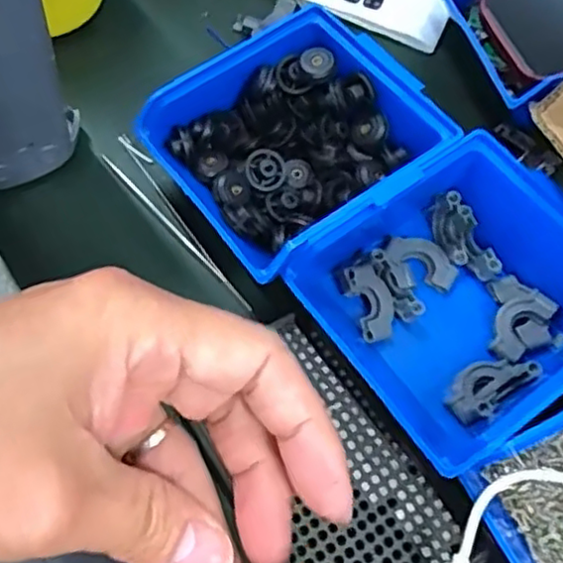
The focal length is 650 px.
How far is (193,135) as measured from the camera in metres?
0.365

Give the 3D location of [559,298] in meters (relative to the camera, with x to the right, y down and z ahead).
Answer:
(0.141, 0.007, 0.371)

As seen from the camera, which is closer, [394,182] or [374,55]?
[394,182]

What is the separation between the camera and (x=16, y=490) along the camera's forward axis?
154 mm

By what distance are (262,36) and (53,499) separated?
0.283 meters

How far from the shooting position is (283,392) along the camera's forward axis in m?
0.191

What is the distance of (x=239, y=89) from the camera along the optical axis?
1.231ft

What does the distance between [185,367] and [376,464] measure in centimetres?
17.7

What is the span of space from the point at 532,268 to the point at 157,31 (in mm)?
297

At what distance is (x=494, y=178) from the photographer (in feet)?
1.201

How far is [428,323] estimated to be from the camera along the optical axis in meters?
0.374

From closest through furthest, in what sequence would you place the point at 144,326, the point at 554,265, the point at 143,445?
1. the point at 144,326
2. the point at 143,445
3. the point at 554,265

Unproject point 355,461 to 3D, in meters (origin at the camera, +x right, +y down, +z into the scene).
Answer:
(0.033, 0.084, 0.332)

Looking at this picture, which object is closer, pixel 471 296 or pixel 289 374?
pixel 289 374

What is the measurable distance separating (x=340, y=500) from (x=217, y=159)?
0.762ft

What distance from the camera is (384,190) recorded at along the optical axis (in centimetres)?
32.9

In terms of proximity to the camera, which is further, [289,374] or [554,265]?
[554,265]

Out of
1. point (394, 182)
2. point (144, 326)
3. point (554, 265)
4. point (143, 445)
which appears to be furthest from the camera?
point (554, 265)

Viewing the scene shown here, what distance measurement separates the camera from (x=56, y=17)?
0.413m

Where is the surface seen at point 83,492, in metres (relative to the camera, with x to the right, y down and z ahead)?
(-0.051, 0.053, 0.166)

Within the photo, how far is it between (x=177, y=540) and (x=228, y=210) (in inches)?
7.70

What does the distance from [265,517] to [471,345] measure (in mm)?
204

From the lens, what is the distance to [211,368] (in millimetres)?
185
